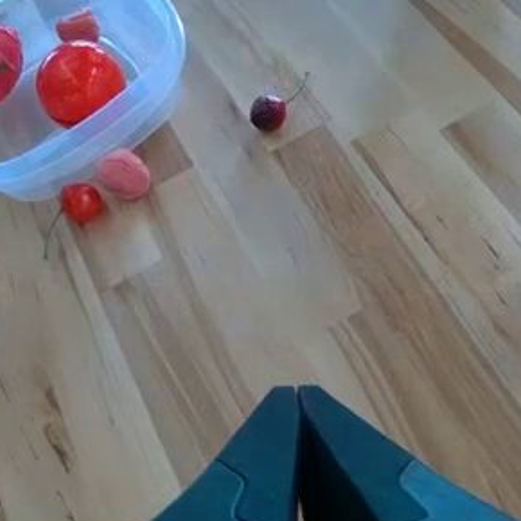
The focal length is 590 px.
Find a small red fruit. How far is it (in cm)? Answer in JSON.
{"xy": [268, 108], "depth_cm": 36.6}
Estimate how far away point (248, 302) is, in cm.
33.0
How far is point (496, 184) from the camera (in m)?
0.331
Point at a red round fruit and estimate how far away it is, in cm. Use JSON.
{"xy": [81, 81], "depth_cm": 37.0}
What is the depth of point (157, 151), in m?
0.385
